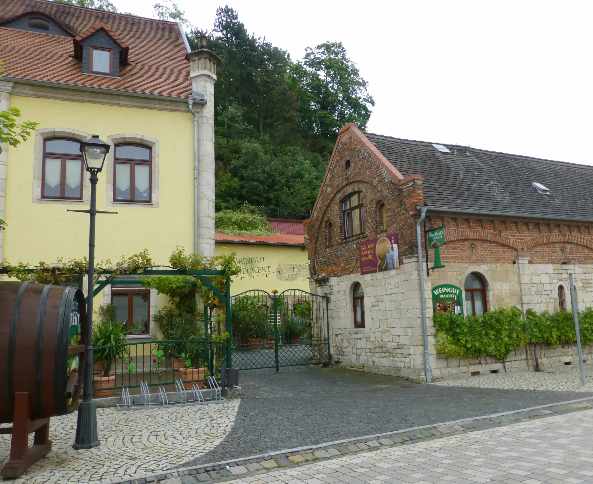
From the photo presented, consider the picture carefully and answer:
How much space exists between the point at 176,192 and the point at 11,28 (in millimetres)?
8009

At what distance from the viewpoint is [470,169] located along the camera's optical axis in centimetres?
1614

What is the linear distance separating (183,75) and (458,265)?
983cm

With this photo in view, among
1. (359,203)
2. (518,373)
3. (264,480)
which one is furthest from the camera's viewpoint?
(359,203)

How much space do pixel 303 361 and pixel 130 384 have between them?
773 cm

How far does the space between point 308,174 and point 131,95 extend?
80.6 feet

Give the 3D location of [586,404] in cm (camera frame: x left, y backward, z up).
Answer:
(-521, -886, -291)

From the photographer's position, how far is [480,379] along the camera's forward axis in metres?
12.4

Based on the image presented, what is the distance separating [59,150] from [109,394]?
6.63 meters

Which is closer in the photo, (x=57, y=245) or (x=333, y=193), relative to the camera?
(x=57, y=245)

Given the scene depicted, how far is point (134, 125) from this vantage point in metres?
13.4

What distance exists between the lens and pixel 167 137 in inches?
535

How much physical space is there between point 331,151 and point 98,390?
3533 cm

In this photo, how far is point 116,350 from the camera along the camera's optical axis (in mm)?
9758

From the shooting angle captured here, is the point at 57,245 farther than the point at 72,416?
Yes

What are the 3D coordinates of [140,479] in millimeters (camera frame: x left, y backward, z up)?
(1639, -5168, -2483)

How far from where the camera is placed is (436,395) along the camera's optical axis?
1023 centimetres

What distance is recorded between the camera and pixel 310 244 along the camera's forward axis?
1872 centimetres

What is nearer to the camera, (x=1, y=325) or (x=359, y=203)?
(x=1, y=325)

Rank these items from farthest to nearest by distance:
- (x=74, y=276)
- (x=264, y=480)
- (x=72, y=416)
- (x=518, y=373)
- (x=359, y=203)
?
(x=359, y=203), (x=518, y=373), (x=74, y=276), (x=72, y=416), (x=264, y=480)

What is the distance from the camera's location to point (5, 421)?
5.29m

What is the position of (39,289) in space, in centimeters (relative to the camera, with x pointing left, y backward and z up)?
(296, -568, -55)

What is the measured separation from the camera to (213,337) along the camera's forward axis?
11.1 meters
